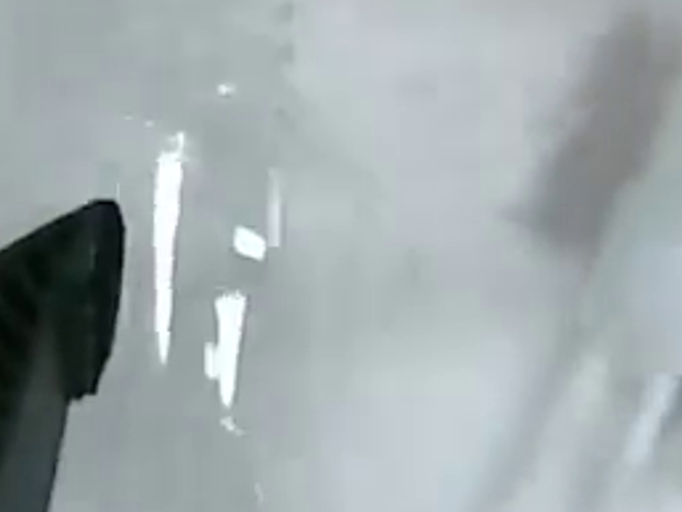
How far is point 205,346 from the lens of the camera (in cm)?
17.6

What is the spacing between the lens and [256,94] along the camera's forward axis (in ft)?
0.53

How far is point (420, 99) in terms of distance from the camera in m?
0.16

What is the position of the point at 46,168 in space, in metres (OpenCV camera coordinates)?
(-0.042, -0.012, 0.167)

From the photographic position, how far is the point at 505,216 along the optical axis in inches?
6.56

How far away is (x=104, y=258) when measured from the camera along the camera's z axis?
13.0 cm

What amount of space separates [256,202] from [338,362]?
0.088 feet

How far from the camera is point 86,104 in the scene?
0.16 metres

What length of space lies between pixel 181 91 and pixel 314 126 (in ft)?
0.06

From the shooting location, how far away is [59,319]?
117 millimetres

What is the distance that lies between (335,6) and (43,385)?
6.9 cm

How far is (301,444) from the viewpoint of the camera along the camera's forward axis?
0.597ft

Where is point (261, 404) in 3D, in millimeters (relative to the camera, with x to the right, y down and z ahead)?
(-12, 22, 180)

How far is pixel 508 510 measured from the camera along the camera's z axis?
7.29 inches

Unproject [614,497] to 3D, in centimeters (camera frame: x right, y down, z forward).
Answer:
(3.9, 3.4, 18.4)

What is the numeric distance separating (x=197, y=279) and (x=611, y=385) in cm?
6.0
